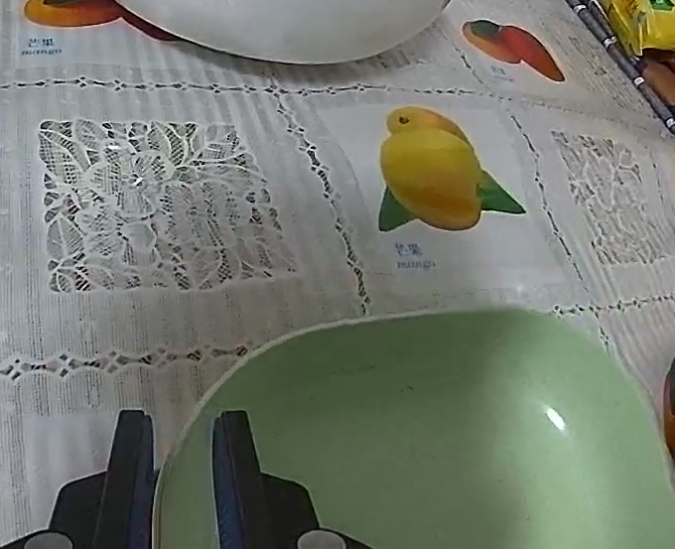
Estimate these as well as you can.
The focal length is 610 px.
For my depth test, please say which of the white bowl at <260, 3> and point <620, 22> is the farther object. point <620, 22>
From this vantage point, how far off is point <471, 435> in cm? 17.0
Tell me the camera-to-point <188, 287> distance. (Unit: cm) 18.3
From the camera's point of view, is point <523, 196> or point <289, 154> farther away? point <523, 196>
